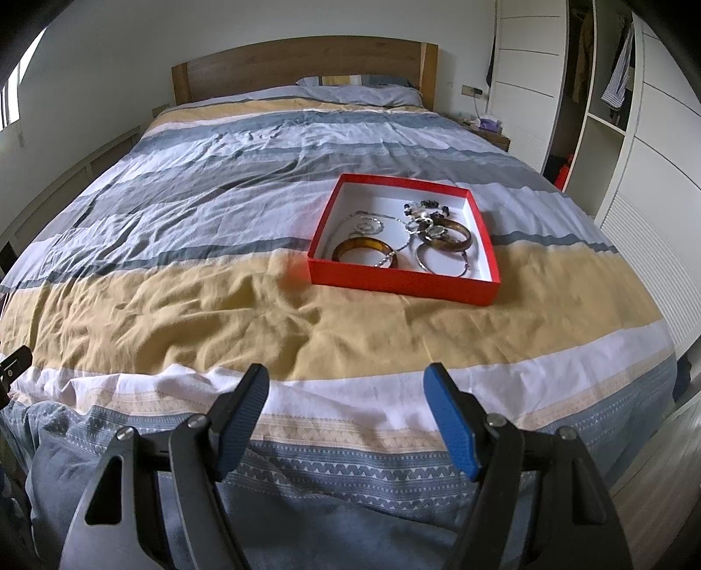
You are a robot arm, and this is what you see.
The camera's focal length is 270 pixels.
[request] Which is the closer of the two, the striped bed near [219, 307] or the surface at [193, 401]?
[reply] The surface at [193, 401] is nearer.
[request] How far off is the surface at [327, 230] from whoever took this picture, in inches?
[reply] It's about 13.1 inches away.
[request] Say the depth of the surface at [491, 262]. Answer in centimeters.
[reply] Depth: 27.3 centimeters.
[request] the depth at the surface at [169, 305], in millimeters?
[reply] About 252 millimeters.
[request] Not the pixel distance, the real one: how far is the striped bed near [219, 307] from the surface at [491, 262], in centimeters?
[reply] It comes to 30.0 centimeters.
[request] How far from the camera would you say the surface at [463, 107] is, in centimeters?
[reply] It's roughly 153.6 centimeters from the lens.
